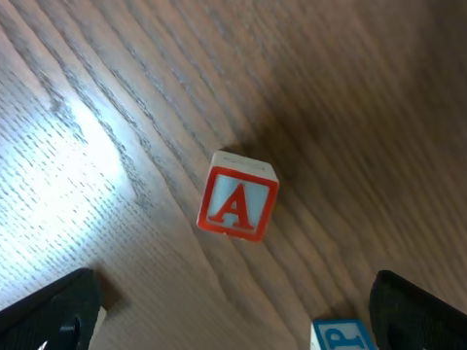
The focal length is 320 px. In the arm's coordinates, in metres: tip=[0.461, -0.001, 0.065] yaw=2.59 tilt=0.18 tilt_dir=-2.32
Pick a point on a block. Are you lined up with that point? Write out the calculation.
Block: at (241, 183)
Where the gripper would land: (225, 225)
Gap right in the picture ~ 0.007 m
Gap up in the picture ~ 0.019 m
Picture right, in the arm's axes = (cos(yaw), sin(yaw)) = (cos(2.59), sin(2.59)) = (-0.852, 0.524)
Picture up, in the arm's axes = (-sin(yaw), cos(yaw)) = (-0.524, -0.852)
Move = gap right * picture right + gap up * picture up = 0.007 * (-0.852, 0.524) + 0.019 * (-0.524, -0.852) = (-0.016, -0.013) m
Goal = tip + move = (0.461, -0.001) + (-0.016, -0.013) = (0.445, -0.014) m
Distance to move = sqrt((-0.016)**2 + (-0.013)**2) = 0.021 m
Lined up (within 0.02 m)? 0.021 >= 0.02, so no
